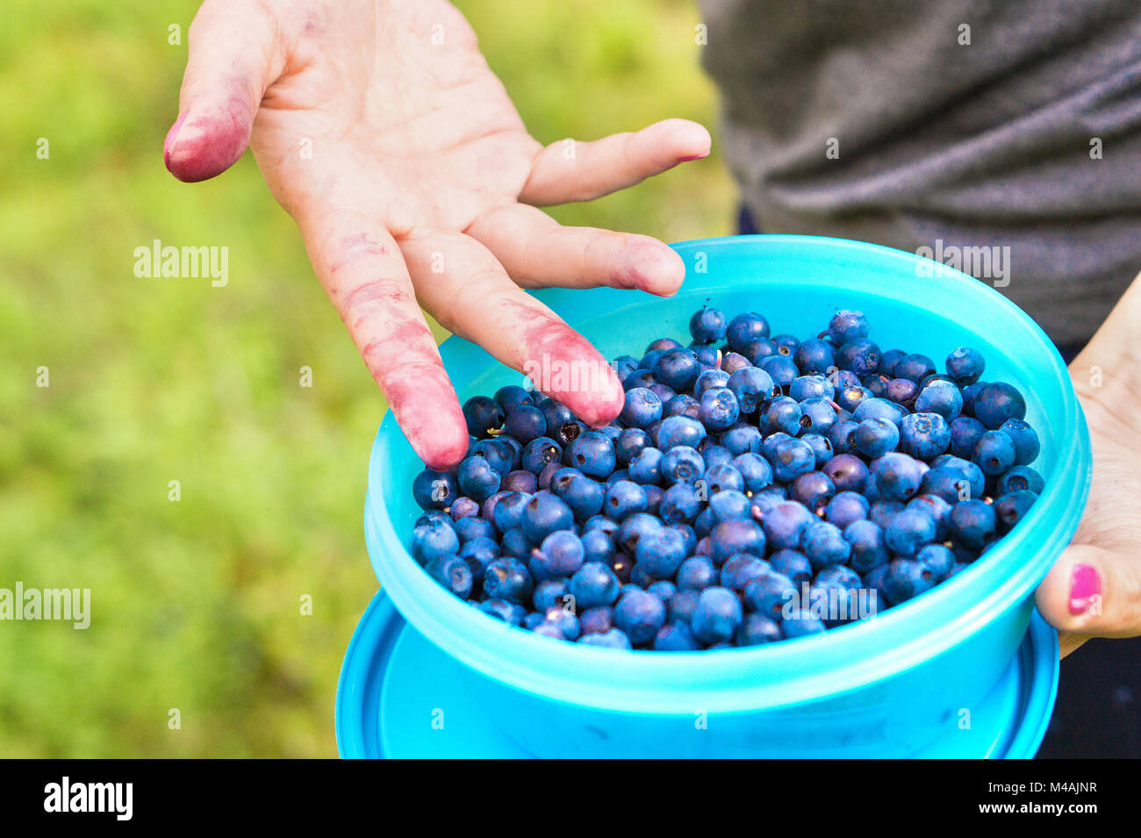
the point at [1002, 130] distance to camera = 45 cm
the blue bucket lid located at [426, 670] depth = 40 cm
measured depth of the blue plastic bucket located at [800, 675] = 33 cm
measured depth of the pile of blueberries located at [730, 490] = 38 cm
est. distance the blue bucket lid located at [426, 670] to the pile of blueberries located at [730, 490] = 9 cm
